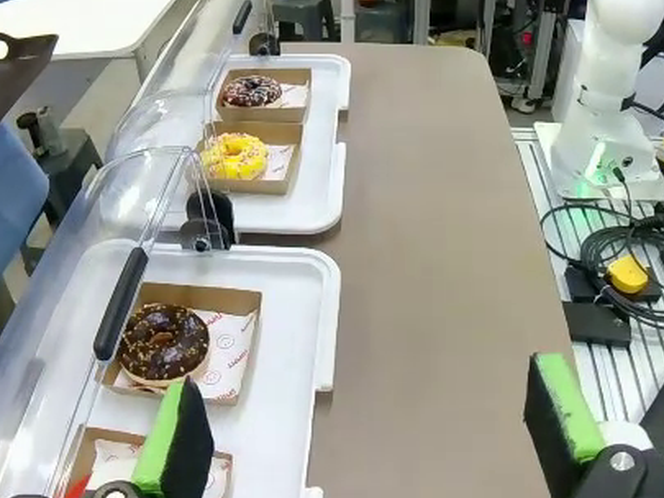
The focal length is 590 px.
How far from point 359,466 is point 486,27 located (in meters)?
2.237

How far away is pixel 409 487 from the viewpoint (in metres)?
0.495

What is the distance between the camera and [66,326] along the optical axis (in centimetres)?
59.5

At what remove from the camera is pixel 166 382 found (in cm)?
53.6

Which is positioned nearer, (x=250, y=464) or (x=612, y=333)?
(x=250, y=464)

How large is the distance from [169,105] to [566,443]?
0.592 meters

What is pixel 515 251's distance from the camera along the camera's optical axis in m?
0.702

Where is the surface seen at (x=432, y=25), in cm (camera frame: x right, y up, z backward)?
(51.7, 113.3, -285.2)

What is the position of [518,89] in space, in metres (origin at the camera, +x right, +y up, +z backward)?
(0.909, 0.761, -2.705)

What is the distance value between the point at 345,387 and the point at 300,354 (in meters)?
0.056

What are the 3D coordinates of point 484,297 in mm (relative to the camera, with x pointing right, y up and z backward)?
(171, -56, -654)

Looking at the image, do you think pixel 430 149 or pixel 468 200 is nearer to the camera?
pixel 468 200

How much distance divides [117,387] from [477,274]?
1.355 ft

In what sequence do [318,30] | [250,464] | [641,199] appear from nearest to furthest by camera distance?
[250,464] < [641,199] < [318,30]

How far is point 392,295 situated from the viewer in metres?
0.655

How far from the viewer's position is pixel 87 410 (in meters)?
0.527

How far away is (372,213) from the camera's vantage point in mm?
751

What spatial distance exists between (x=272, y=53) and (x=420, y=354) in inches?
25.34

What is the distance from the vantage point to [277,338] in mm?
603

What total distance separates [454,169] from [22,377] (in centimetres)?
61.2

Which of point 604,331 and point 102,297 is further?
point 604,331

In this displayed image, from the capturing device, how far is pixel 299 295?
2.102 feet

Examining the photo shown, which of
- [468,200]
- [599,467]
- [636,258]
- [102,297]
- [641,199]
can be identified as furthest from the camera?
[641,199]
